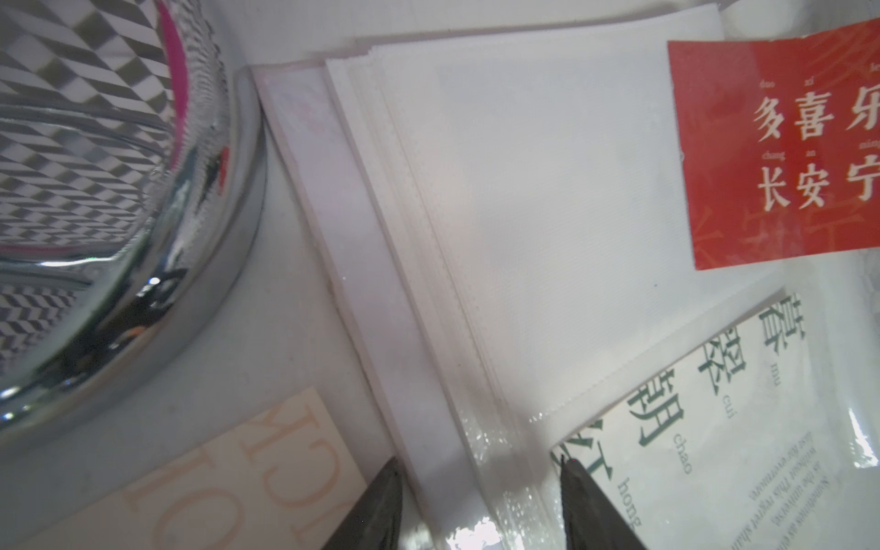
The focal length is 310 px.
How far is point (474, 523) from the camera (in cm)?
11.2
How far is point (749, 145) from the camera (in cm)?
16.4
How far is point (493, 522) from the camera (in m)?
0.11
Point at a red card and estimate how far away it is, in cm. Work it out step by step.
Pixel: (777, 106)
Endpoints: (775, 40), (798, 255)
Size in the image = √((798 − 775)² + (255 − 40)²) = 216 px
Actual size ≈ 11.4 cm
Depth = focal length × actual size ÷ size in the image = 310 × 11.4 ÷ 216 = 16.4 cm
